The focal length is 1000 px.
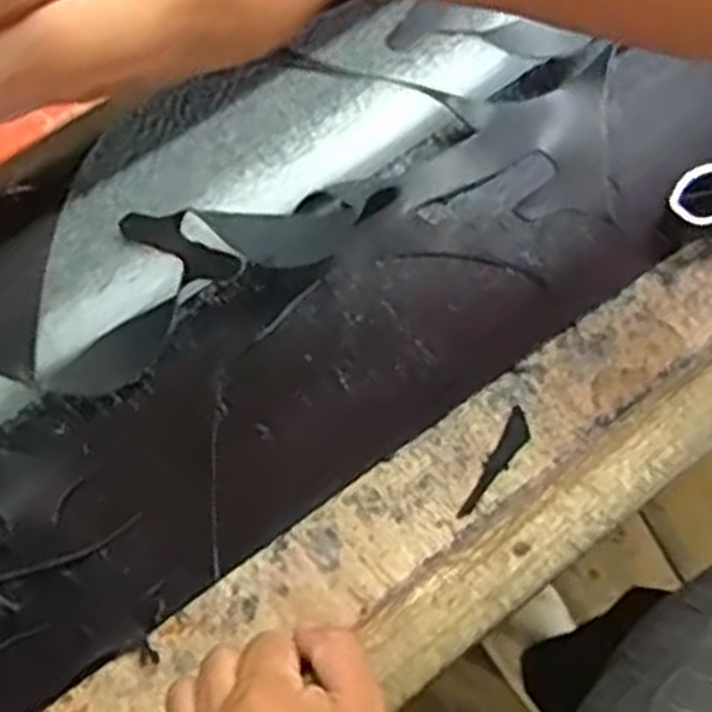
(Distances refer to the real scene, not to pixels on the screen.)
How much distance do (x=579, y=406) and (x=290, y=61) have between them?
0.246 meters

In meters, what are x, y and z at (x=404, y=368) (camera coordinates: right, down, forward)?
(0.026, 0.007, 0.536)

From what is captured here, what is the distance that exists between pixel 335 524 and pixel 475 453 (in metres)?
0.080

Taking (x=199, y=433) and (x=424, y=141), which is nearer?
(x=199, y=433)

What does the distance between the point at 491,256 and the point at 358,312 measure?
3.20 inches

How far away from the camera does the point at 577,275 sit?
1.789 ft

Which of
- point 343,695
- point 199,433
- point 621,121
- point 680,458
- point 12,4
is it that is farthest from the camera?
point 621,121

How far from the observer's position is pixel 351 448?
1.700 ft

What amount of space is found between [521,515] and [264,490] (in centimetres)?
13.3

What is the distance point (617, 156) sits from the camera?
57.5 cm

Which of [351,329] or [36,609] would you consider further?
[351,329]

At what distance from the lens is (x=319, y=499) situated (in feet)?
1.666

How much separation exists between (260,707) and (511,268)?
27.5cm

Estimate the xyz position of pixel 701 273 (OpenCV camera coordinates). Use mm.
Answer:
(188, -45, 539)

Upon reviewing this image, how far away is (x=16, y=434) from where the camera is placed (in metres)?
0.528

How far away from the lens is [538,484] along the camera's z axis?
0.500m

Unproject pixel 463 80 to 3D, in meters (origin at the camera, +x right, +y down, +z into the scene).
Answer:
(0.060, -0.154, 0.559)

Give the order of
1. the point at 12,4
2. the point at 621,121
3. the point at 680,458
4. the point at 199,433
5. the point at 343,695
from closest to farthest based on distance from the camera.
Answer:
1. the point at 12,4
2. the point at 343,695
3. the point at 680,458
4. the point at 199,433
5. the point at 621,121

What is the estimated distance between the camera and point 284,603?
0.488 metres

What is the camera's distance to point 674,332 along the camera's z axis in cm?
52.8

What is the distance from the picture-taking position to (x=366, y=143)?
54.9cm

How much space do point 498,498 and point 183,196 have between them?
0.743ft

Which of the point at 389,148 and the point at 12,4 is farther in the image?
the point at 389,148
